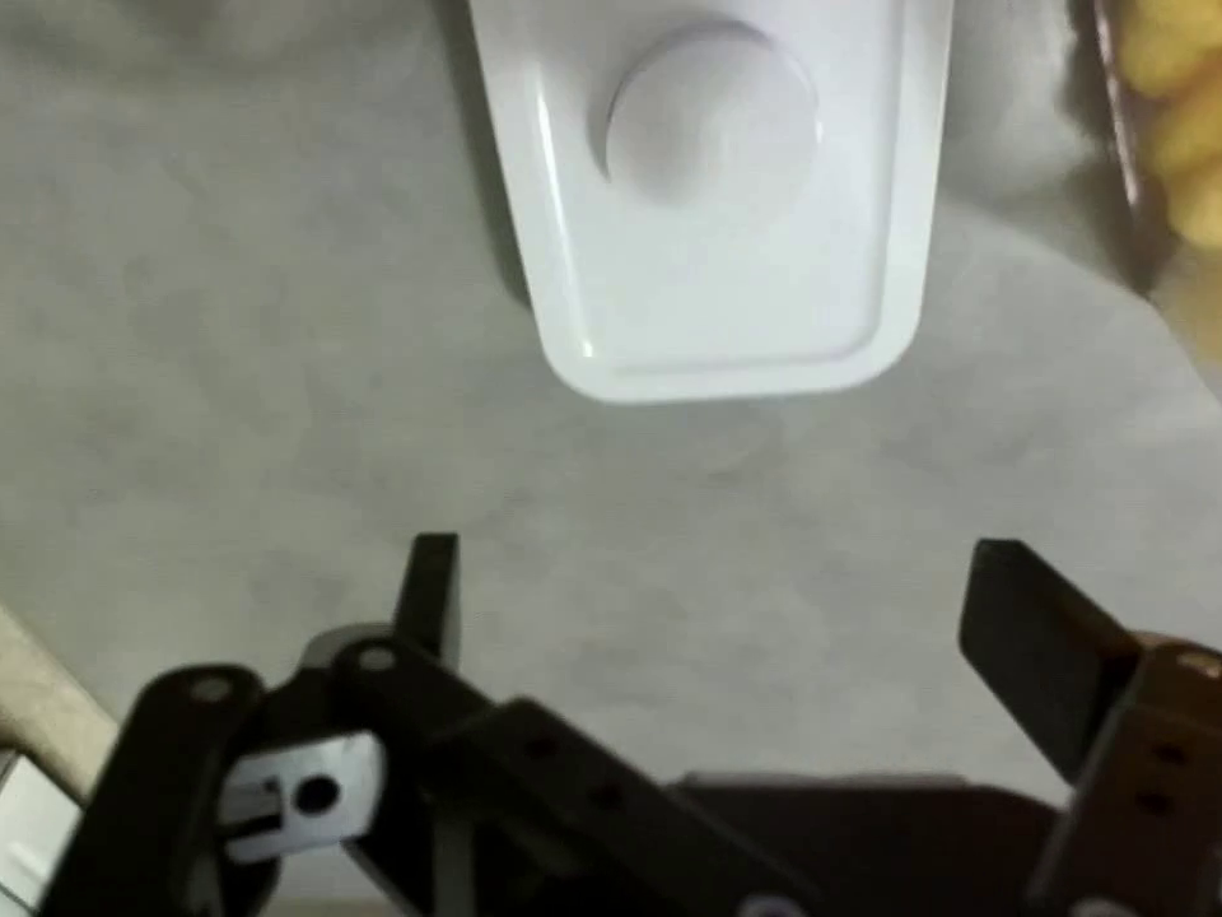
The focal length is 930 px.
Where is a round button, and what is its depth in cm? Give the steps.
Position in the image: (712, 119)
Edges: (615, 97), (818, 140)
Size in pixels = sqrt((818 - 615)^2 + (140 - 97)^2) = 208 px
Physical size: about 5.9 cm
Distance from the camera = focal length * physical size / size in pixels = 930 * 5.9 / 208 = 26.4 cm
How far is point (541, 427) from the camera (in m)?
0.352
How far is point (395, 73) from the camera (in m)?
0.272
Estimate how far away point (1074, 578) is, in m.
0.365
